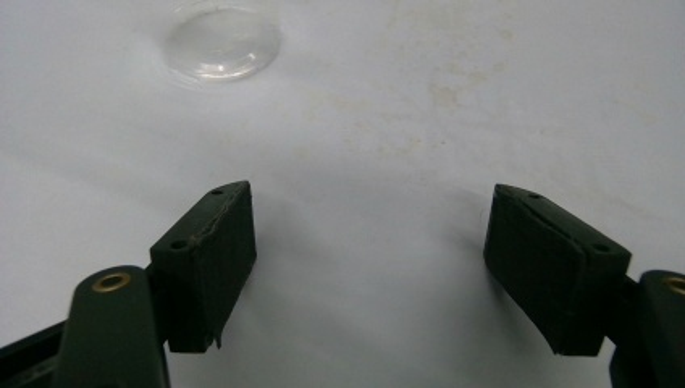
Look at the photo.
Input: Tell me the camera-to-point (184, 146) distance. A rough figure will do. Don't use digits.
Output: twelve centimetres
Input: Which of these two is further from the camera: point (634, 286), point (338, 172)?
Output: point (338, 172)
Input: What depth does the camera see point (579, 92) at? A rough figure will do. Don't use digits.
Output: fourteen centimetres
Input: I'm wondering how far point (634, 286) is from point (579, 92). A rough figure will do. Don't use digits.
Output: eleven centimetres
